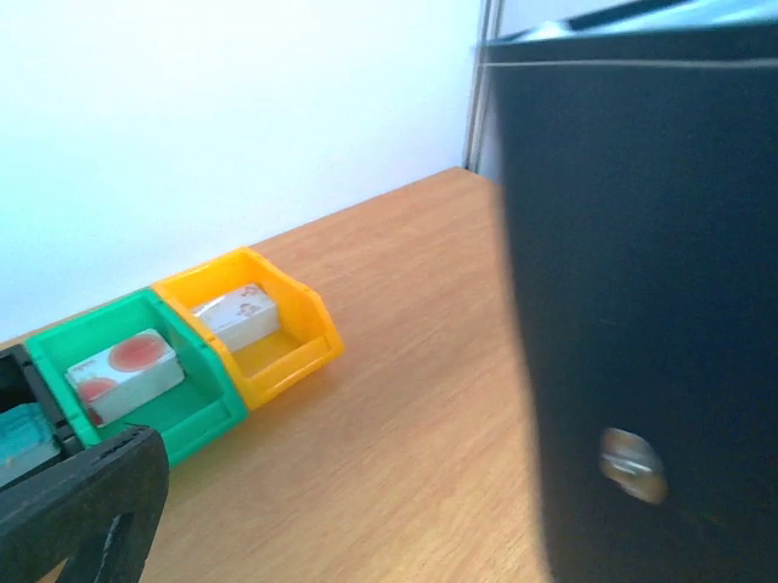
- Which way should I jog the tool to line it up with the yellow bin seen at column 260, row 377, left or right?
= left
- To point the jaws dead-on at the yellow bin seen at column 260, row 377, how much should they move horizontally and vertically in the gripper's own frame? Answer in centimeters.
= 12.3 to the left, 20.0 down
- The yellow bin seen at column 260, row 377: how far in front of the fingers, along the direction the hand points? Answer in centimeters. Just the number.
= 29.4
